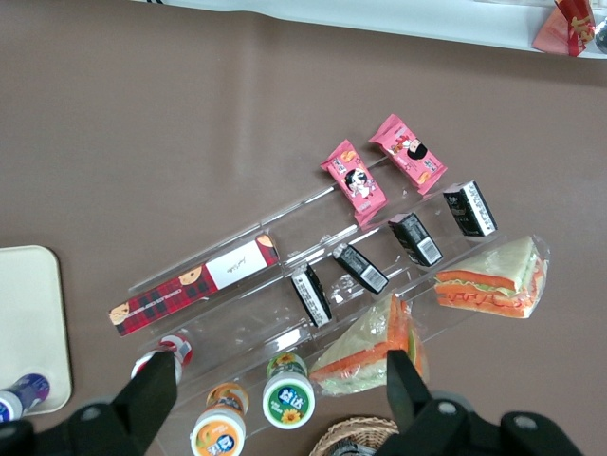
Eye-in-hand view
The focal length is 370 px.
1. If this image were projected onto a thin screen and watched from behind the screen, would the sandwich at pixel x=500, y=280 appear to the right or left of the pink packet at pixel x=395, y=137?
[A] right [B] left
B
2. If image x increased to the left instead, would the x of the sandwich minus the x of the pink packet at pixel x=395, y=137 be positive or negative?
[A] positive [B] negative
B
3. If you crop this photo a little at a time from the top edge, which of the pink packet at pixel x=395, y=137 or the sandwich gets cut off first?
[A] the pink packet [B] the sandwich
A
